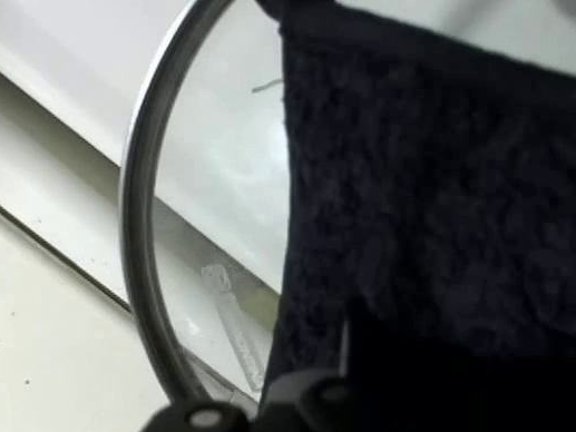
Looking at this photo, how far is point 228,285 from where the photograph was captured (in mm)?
327

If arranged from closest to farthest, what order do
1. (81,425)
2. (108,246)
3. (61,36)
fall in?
(61,36) < (108,246) < (81,425)

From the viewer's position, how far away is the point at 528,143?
136 mm

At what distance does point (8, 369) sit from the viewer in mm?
340

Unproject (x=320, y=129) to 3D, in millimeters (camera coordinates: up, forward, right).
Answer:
(16, 150, 6)

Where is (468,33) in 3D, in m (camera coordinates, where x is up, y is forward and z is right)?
(0.063, 0.279, 0.062)

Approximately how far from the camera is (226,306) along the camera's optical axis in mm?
329

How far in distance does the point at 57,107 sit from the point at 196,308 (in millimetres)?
92

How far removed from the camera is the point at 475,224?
14.1 centimetres

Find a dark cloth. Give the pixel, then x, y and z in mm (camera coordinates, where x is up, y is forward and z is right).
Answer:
(558, 207), at (2, 137, 47)

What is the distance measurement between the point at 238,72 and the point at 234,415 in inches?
7.63

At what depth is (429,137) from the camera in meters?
0.141

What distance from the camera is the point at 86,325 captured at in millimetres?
330

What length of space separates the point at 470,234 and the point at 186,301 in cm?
20.3

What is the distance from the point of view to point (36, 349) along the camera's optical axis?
33.5 cm

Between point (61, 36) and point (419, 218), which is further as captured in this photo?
point (61, 36)

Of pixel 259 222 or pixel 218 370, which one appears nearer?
pixel 259 222

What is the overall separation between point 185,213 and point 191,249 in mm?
15
